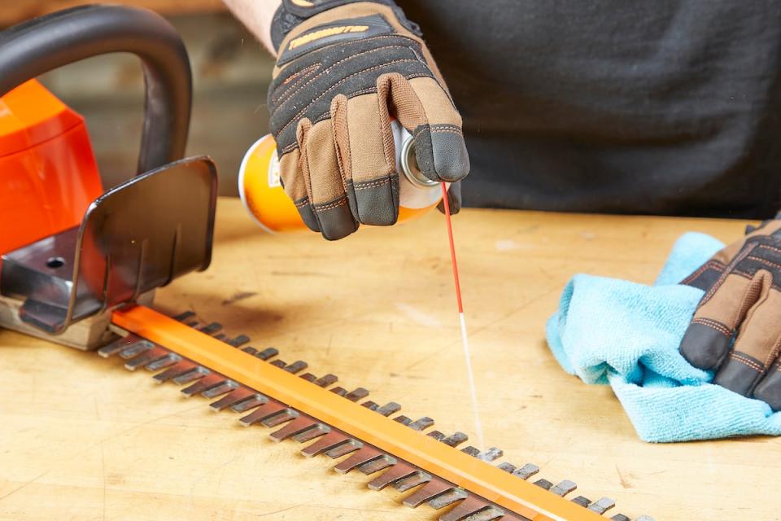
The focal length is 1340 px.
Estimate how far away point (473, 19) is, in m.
1.148
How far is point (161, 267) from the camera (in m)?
0.970
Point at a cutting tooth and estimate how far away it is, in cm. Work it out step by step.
Location: (297, 428)
Edges: (269, 435), (321, 423)
Apparent size = sqrt((321 - 269)^2 + (435 - 423)^2) = 53 px
True size ≈ 3.5 cm
Depth = focal length * true size / apparent size = 1340 * 3.5 / 53 = 88.5 cm
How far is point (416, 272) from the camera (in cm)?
108.3
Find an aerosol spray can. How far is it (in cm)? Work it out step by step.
Location: (284, 209)
Edges: (238, 188), (437, 181)
Apparent size = sqrt((437 - 238)^2 + (188 - 181)^2) = 199 px
True size ≈ 14.3 cm
Depth = focal length * true size / apparent size = 1340 * 14.3 / 199 = 96.3 cm
